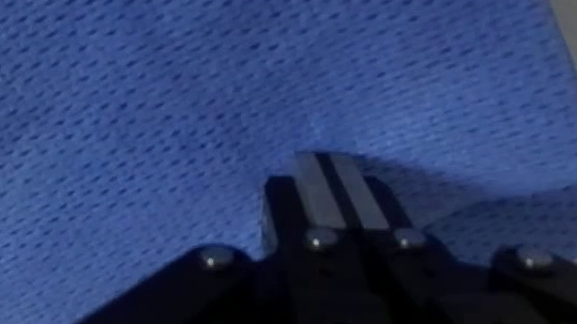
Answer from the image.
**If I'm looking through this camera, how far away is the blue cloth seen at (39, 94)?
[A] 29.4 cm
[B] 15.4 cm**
B

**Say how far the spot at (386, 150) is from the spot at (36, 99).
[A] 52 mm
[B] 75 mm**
B

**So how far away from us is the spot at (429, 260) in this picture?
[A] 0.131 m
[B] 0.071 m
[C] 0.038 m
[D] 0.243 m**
A

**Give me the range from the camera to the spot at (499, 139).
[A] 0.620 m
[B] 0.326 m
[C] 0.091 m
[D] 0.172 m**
D

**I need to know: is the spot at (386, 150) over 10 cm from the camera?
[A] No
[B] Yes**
B

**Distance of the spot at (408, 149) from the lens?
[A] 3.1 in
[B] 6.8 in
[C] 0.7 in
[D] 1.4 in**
B

